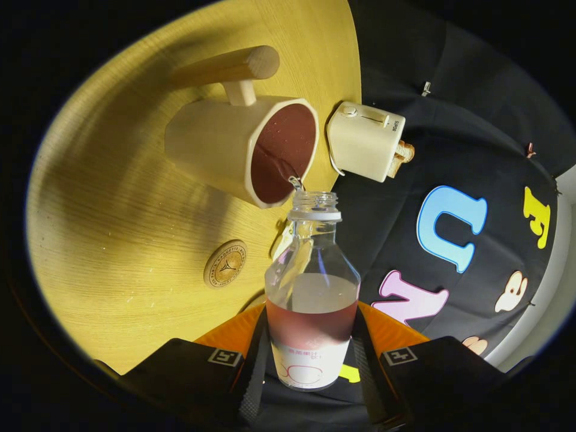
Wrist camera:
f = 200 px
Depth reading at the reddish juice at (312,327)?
91 mm
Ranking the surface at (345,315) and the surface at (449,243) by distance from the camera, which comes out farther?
the surface at (449,243)
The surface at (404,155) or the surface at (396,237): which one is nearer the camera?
the surface at (404,155)
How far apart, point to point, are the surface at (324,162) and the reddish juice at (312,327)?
463 mm
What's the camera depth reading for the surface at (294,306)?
95 mm
